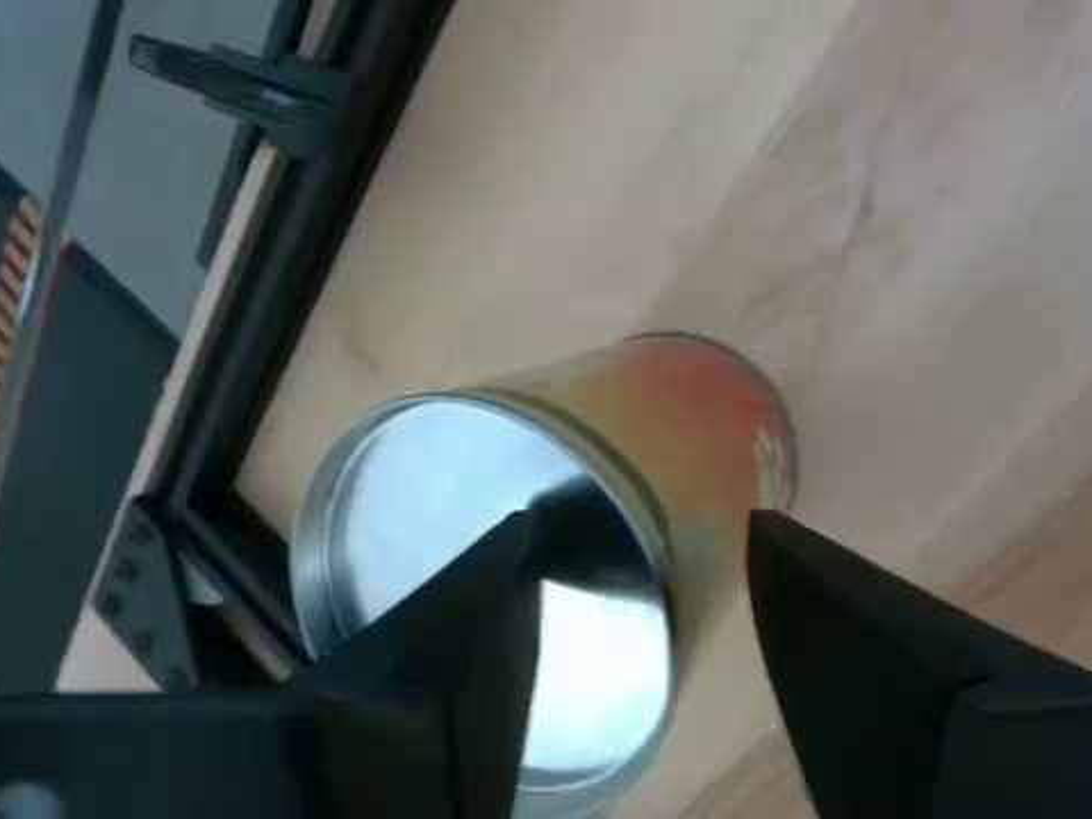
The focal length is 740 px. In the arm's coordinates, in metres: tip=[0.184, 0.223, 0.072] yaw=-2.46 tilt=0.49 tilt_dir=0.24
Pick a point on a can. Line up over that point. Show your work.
Can: pixel (599, 665)
Spot straight below the gripper: (644, 545)
Error right in the image ≈ -0.007 m
Error up in the image ≈ -0.019 m
Image right, in the arm's axes = (cos(yaw), sin(yaw)) = (cos(-2.46), sin(-2.46)) = (-0.777, -0.630)
Image up, in the arm's axes = (-sin(yaw), cos(yaw)) = (0.630, -0.777)
Move = error right × image right + error up × image up = -0.007 × (-0.777, -0.630) + (-0.019) × (0.630, -0.777) = (-0.007, 0.019) m
New position = tip + move = (0.184, 0.223) + (-0.007, 0.019) = (0.177, 0.242) m
Length of the move = √((-0.007)² + 0.019²) = 0.02025 m
Lined up before the move (within 0.02 m)? 0.02025 ≥ 0.02, so no
